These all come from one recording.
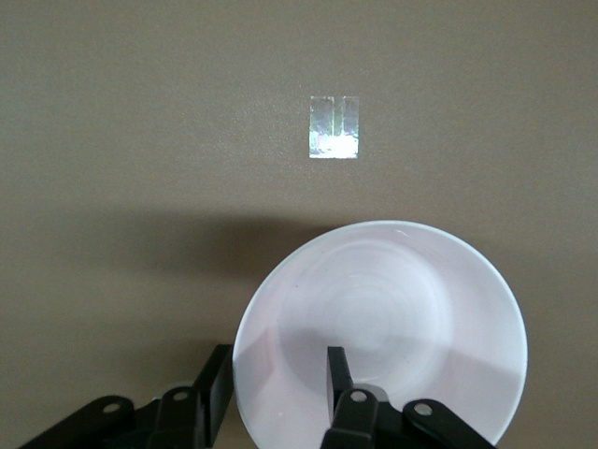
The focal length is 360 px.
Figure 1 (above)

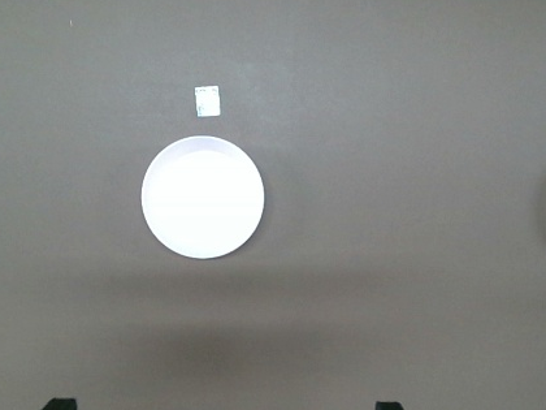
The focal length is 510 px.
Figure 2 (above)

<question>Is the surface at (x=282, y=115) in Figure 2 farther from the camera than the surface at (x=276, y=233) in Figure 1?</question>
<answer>Yes.</answer>
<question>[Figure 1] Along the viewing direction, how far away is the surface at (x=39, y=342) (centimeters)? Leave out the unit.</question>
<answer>18.3</answer>
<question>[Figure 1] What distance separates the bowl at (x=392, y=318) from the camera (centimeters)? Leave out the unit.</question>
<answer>17.9</answer>
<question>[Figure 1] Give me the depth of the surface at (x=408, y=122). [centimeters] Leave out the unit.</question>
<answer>17.9</answer>
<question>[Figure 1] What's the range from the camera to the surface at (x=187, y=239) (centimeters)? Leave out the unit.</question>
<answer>18.1</answer>
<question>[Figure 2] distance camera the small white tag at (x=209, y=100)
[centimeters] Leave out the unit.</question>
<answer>52.8</answer>
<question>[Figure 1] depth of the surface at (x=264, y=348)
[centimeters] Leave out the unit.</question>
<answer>16.3</answer>
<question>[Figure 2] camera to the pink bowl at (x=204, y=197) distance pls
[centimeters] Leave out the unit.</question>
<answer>53.0</answer>
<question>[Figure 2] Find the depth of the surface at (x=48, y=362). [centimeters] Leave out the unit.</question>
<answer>53.5</answer>
